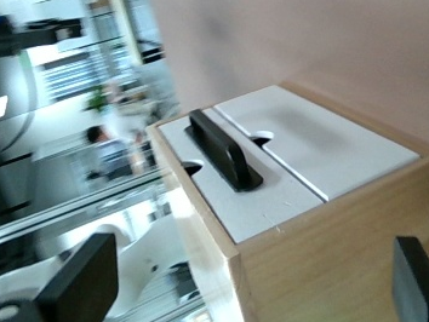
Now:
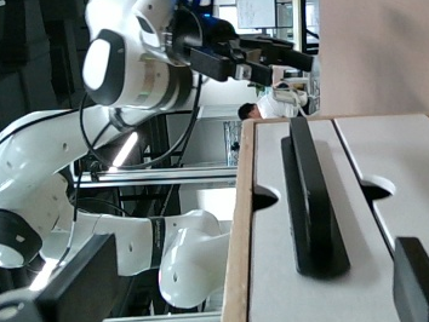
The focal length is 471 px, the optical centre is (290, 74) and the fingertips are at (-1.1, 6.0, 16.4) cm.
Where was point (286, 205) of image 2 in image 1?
[210, 165]
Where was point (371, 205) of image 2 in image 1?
[262, 147]
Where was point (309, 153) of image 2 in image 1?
[215, 127]
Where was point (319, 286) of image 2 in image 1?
[250, 194]
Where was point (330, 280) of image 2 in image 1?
[254, 189]
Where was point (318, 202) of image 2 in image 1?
[235, 150]
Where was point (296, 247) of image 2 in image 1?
[228, 182]
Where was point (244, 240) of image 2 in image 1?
[195, 189]
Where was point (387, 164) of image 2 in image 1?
[263, 122]
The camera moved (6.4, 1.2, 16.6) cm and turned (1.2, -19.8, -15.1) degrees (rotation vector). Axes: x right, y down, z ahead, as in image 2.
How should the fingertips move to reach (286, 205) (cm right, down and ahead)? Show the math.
In image 1: (210, 165)
Lens distortion: small
Without the rotation = (210, 165) rotated by (-1.2, 19.8, 15.1) degrees = (350, 172)
Disparity in x = 350 - 286 = 64 px
Pixels from centre = 350 - 290 = 60 px
Depth = (focal length * move right - pixels from centre * move ahead) / disparity = (471 * 6.4 - 60 * 16.6) / 64 = (3014.4 - 996) / 64 = 2018.4 / 64 = 31.5 cm
Right of the camera = (x - centre x) * depth / focal length = (286 - 290) * 31.5 / 471 = -0.3 cm
Down from the camera = (y - centre y) * depth / focal length = (205 - 74) * 31.5 / 471 = 8.8 cm
Offset = (right, down, depth) - fingertips = (-0.3, 8.8, 31.5) - (-1.1, 6.0, 16.4) = (0.8, 2.8, 15.1) cm
Between the fingers? no
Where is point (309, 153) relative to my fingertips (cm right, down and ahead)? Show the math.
In image 1: (215, 127)
Lens distortion: small
Without the rotation = (215, 127) rotated by (-1.2, 19.8, 15.1) degrees = (365, 137)
Disparity in x = 365 - 309 = 56 px
Pixels from centre = 365 - 290 = 75 px
Depth = (focal length * move right - pixels from centre * move ahead) / disparity = (471 * 6.4 - 75 * 16.6) / 56 = (3014.4 - 1245) / 56 = 1769.4 / 56 = 31.6 cm
Right of the camera = (x - centre x) * depth / focal length = (309 - 290) * 31.6 / 471 = 1.3 cm
Down from the camera = (y - centre y) * depth / focal length = (153 - 74) * 31.6 / 471 = 5.3 cm
Offset = (right, down, depth) - fingertips = (1.3, 5.3, 31.6) - (-1.1, 6.0, 16.4) = (2.4, -0.7, 15.2) cm
Between the fingers? no
